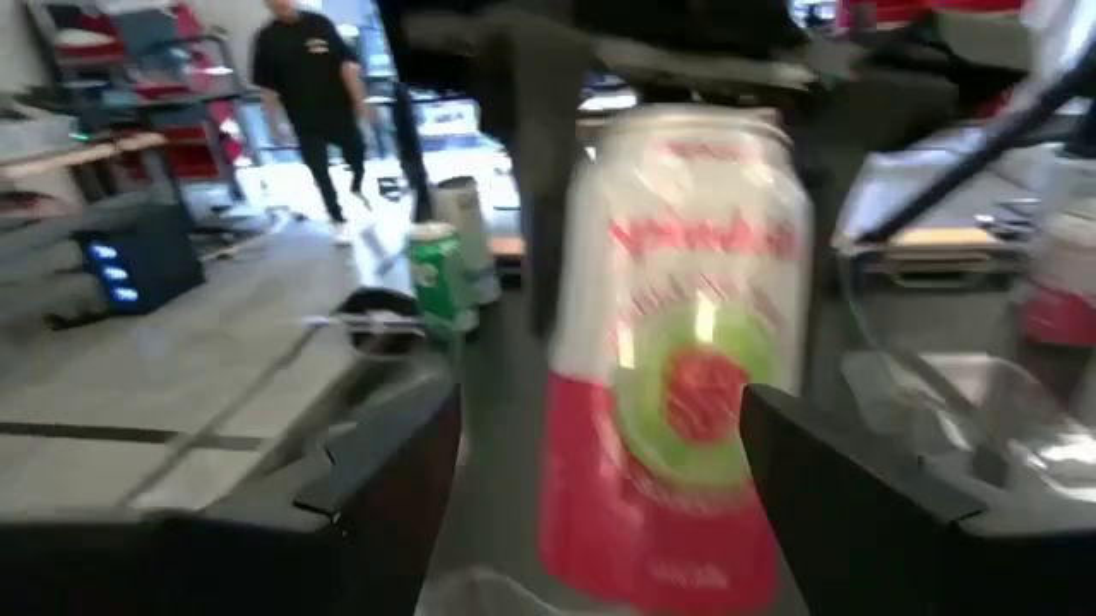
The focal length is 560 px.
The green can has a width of 2.2 in.
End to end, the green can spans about 4.8 in.
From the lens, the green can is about 24.1 in away.
